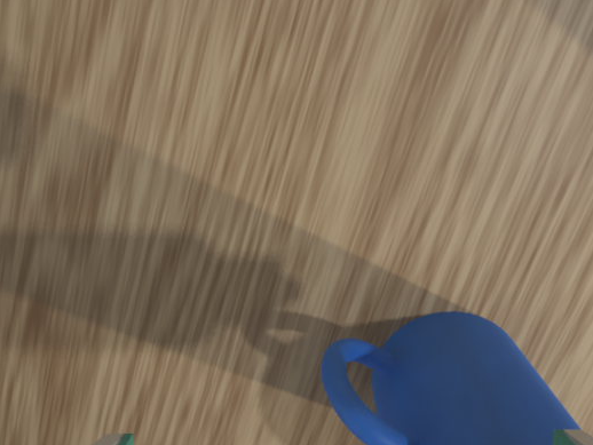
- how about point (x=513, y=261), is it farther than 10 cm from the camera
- Yes.
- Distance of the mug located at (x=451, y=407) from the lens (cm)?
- 16.3 cm.
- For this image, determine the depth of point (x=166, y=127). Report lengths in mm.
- 211 mm.
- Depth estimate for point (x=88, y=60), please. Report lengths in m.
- 0.206 m.
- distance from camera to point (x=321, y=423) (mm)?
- 248 mm.
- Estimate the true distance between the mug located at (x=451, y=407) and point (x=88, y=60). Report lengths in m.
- 0.206 m.
